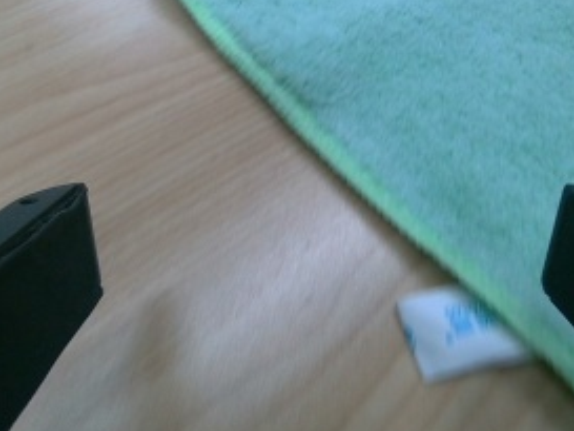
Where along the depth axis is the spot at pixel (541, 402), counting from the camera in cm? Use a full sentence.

The spot at pixel (541, 402) is at a depth of 11 centimetres.

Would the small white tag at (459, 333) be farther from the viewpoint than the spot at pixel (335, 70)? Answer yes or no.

no

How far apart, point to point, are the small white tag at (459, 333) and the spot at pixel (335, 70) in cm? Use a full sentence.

The estimated distance from the spot at pixel (335, 70) to the small white tag at (459, 333) is 9 centimetres.

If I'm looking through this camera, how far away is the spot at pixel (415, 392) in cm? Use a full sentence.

The scene depth at the spot at pixel (415, 392) is 11 centimetres.

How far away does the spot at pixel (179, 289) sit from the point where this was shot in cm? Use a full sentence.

The camera is separated from the spot at pixel (179, 289) by 12 centimetres.

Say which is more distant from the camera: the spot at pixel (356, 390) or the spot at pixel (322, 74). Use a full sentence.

Comparing how far the spot at pixel (356, 390) and the spot at pixel (322, 74) are from the camera, the farther is the spot at pixel (322, 74).

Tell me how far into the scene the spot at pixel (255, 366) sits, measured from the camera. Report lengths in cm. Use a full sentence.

The distance from the camera to the spot at pixel (255, 366) is 11 centimetres.

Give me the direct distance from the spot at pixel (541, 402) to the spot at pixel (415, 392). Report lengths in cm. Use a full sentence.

The spot at pixel (541, 402) and the spot at pixel (415, 392) sit about 3 centimetres from each other.

